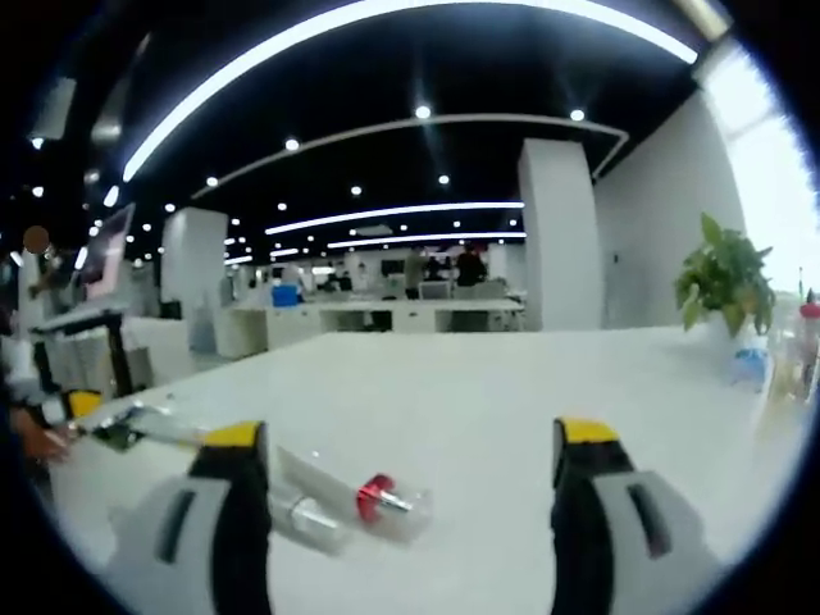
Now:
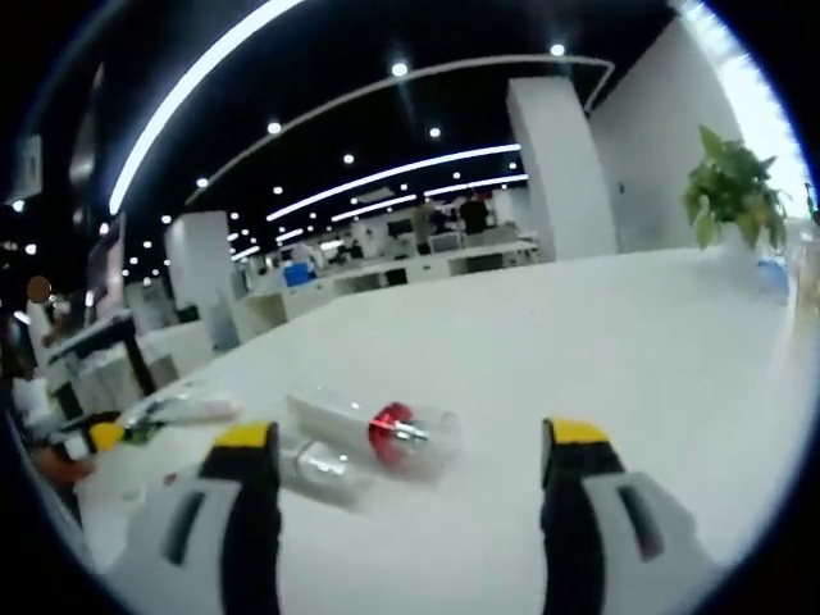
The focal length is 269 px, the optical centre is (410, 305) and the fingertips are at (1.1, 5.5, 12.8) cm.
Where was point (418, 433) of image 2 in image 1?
[400, 504]
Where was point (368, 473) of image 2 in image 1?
[350, 527]
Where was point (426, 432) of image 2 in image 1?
[406, 503]
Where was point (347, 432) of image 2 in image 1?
[334, 490]
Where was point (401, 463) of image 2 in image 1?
[381, 522]
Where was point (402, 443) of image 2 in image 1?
[385, 510]
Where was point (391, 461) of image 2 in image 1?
[371, 520]
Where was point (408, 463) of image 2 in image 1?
[387, 524]
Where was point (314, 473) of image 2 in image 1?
[304, 524]
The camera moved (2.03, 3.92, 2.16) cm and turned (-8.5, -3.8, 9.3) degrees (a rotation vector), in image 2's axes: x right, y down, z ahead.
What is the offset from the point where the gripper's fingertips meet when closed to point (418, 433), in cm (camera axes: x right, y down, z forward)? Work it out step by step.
In image 1: (400, 504)
Lens distortion: too large to triangulate
Depth by eye ≈ 15.5 cm
Right of the camera ≈ 0.5 cm
Down from the camera ≈ 8.1 cm
Offset = (right, down, depth) − fingertips = (0.5, 8.1, 15.5) − (1.1, 5.5, 12.8) = (-0.6, 2.6, 2.7) cm
Is that point where the fingertips would close? no
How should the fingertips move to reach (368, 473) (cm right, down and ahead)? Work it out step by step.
In image 1: (350, 527)
Lens distortion: large, but it has little effect on this depth
Without the rotation = (350, 527) rotated by (8.5, 3.8, -9.3) degrees = (403, 470)
Shift in x = 403 − 368 = 35 px
Pixels from centre = 403 − 410 = -7 px
Depth = (focal length × move right − pixels from centre × move ahead) / shift = (269 × 2.03 − (-7) × 2.16) / 35 = (546.07 − (-15.12)) / 35 = 561.19 / 35 = 16.0 cm
Right of the camera ≈ -2.9 cm
Down from the camera ≈ 11.8 cm
Offset = (right, down, depth) − fingertips = (-2.9, 11.8, 16.0) − (1.1, 5.5, 12.8) = (-4.0, 6.3, 3.2) cm
Is that point where the fingertips would close? no
